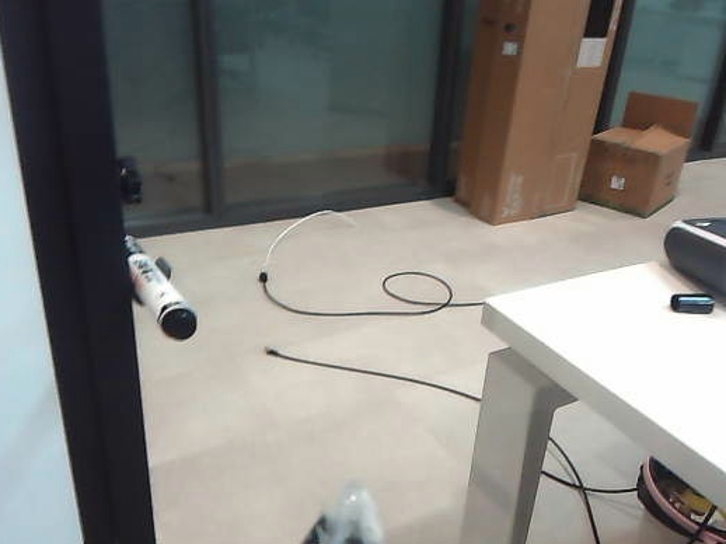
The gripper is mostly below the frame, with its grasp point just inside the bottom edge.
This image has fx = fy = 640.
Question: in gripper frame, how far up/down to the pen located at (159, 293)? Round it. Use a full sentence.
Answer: For the arm to point straight at the pen located at (159, 293), its up/down shift in the tool frame is 0.07 meters down.

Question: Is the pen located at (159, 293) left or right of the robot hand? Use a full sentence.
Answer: The pen located at (159, 293) is positioned to the gripper's left.

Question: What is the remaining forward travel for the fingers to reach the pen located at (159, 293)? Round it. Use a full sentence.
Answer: The forward offset of the pen located at (159, 293) from the gripper's fingertips along the tool axis is 0.17 meters.

